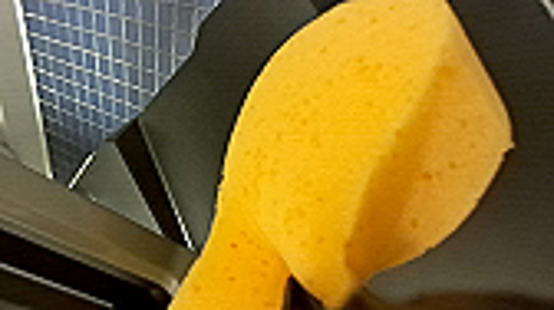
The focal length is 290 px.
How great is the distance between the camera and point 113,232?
8.05 inches

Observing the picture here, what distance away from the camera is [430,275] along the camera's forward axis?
20.9 cm

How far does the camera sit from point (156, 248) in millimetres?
220

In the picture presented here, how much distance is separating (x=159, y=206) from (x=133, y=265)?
7.81 inches

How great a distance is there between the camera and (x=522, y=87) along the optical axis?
0.158 m

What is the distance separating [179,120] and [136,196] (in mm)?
123

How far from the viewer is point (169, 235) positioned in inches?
15.29

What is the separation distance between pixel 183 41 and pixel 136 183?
1.194ft

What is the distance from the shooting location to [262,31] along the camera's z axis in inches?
9.64

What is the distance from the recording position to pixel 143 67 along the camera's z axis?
2.293ft

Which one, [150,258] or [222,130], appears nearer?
[150,258]

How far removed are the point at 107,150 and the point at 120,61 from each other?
42.4 centimetres

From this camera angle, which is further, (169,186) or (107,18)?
(107,18)

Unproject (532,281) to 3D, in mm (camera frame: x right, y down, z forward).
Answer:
(163, 77, 177)

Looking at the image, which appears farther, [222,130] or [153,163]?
[153,163]

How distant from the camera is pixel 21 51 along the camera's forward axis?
2.935 ft

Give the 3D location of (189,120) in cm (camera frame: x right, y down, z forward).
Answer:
(-9.9, -4.6, 36.0)
